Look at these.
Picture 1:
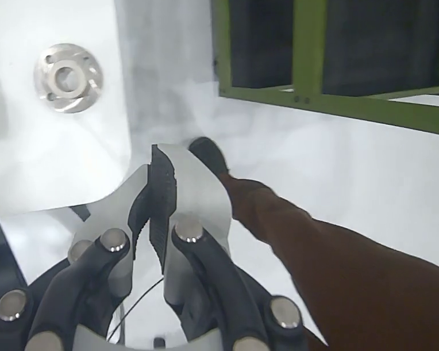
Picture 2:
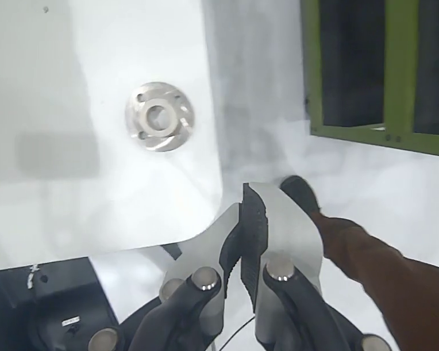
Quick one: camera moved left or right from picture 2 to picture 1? right
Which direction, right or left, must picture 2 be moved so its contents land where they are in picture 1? left
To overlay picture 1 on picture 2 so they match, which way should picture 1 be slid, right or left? right
